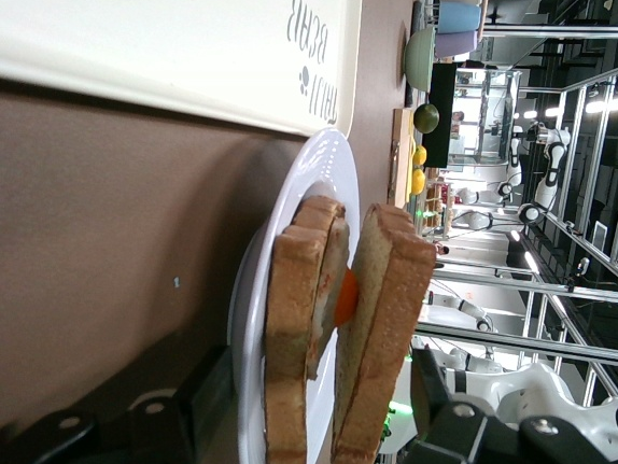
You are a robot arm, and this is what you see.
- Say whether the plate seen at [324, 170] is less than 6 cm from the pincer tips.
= Nope.
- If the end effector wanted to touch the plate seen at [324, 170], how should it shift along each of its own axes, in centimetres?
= left: 0.4; up: 8.5; forward: 9.2
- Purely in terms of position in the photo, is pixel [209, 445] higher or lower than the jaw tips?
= Lower.
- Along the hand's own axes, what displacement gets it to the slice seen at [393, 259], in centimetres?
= right: 3.0; up: 4.5; forward: 1.6
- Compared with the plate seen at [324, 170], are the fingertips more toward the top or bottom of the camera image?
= Bottom.
